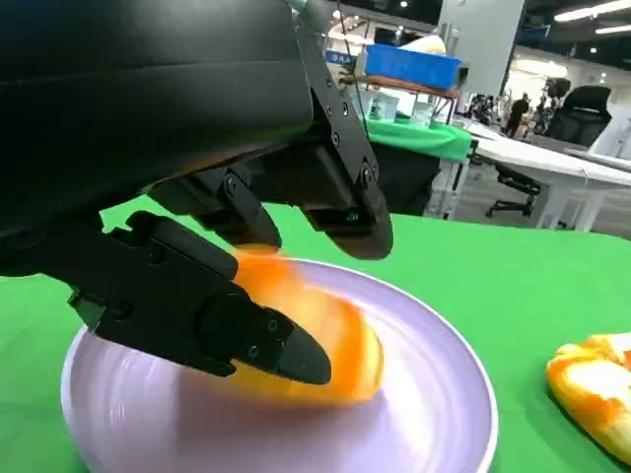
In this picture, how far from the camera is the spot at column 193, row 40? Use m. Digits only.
0.064

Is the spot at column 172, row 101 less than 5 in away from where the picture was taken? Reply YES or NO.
YES

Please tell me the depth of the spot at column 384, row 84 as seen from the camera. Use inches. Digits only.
39.0

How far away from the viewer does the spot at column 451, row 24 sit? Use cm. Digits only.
139.8

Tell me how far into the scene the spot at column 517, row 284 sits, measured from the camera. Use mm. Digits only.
370

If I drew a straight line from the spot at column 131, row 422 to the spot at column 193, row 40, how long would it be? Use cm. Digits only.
15.7

